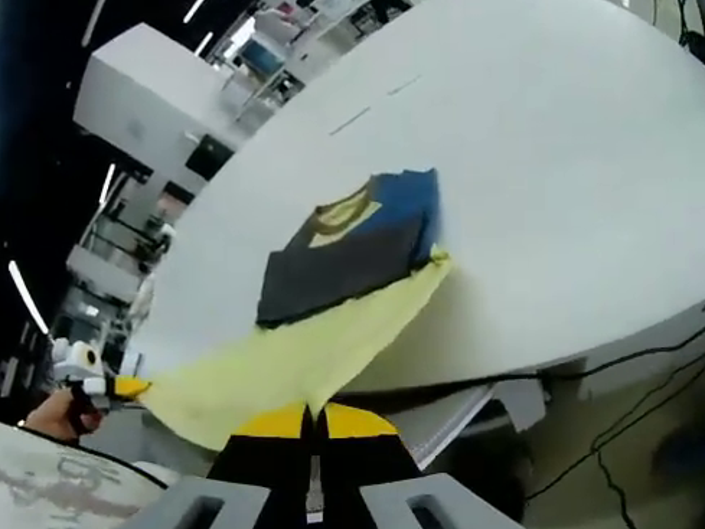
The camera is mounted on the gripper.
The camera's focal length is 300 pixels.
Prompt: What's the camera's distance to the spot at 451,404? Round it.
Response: 24 cm

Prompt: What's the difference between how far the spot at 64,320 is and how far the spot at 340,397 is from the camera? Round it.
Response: 385 cm

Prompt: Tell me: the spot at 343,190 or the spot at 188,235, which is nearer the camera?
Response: the spot at 343,190

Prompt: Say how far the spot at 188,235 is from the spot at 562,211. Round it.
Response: 144 cm

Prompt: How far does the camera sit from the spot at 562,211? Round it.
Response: 24 cm

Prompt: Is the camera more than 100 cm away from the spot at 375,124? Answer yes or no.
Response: no

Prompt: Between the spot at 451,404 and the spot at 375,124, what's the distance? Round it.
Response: 51 cm

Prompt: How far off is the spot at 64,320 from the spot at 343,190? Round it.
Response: 711 cm

